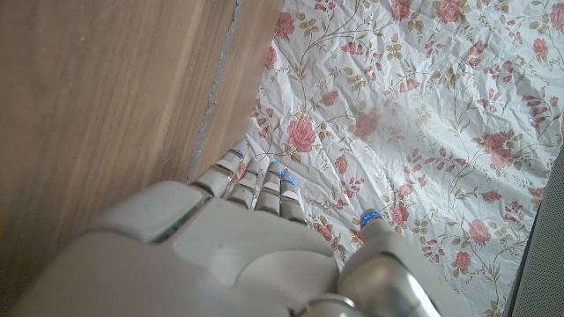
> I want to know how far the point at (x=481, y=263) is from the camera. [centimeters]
Estimated at 53.9 centimeters.
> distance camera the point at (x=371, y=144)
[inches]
About 20.8 inches.
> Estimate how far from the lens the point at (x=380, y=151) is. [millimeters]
Close to 530 millimeters.
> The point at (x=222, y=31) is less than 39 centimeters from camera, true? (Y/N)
Y
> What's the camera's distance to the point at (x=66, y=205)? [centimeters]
Somewhere near 10.9 centimeters.
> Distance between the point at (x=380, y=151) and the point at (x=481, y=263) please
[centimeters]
It comes to 39.8 centimeters.
